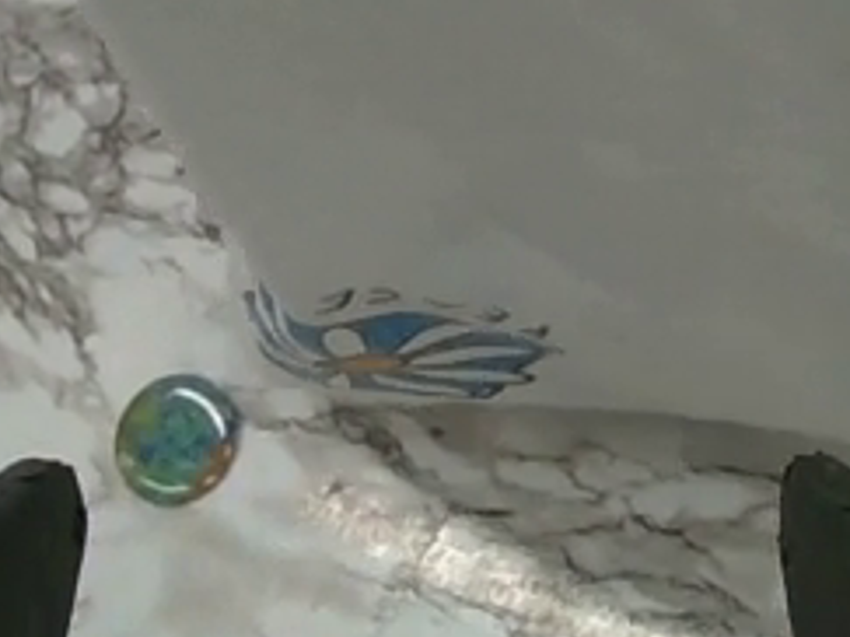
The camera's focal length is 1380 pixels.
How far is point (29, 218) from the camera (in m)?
0.519
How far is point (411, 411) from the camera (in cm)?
43.4
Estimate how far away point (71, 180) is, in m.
0.519
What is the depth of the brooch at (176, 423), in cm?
46.0
